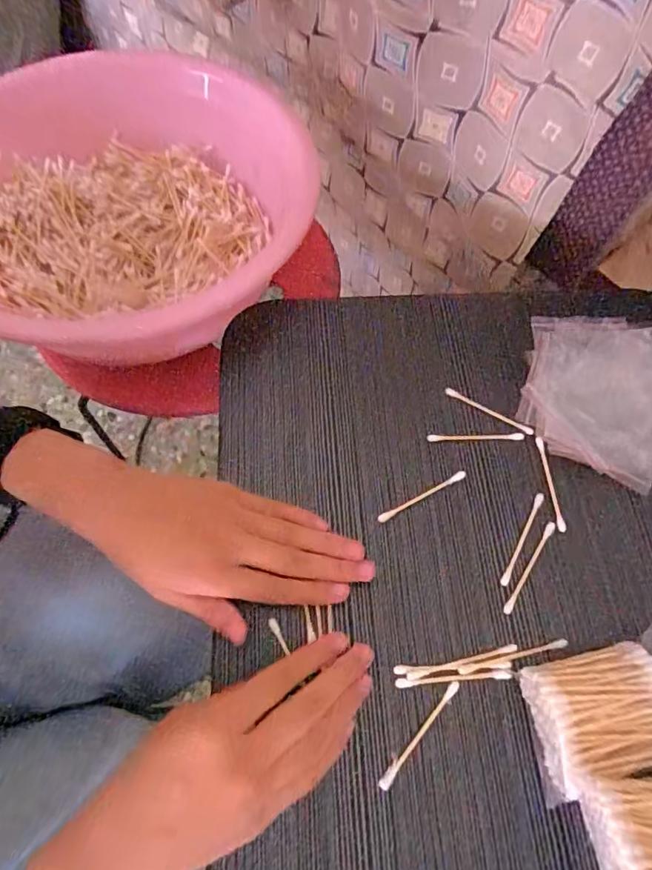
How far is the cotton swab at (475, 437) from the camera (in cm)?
37.7
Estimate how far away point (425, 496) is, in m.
0.355
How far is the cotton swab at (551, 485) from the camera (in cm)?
36.3
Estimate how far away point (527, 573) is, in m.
0.334
